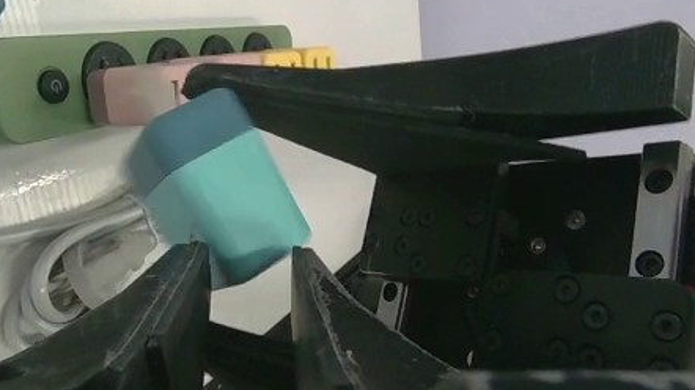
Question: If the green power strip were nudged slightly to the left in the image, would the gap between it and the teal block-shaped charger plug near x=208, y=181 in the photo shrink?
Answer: no

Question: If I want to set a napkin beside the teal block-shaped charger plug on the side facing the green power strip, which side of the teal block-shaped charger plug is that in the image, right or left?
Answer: left

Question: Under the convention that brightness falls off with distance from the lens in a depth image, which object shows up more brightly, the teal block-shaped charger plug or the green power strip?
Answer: the teal block-shaped charger plug

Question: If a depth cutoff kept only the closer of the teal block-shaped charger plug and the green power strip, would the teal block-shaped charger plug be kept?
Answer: yes

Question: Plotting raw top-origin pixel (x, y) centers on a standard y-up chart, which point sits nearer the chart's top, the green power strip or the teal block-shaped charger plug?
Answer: the teal block-shaped charger plug

